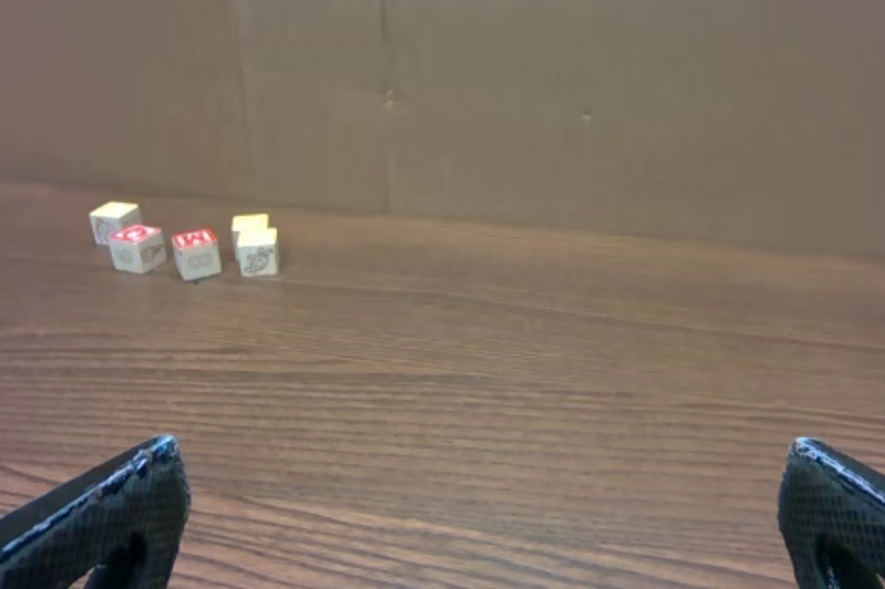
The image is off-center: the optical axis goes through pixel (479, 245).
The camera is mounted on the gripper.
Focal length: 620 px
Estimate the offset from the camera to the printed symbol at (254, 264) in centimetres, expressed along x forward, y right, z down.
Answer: [51.2, -18.7, 1.6]
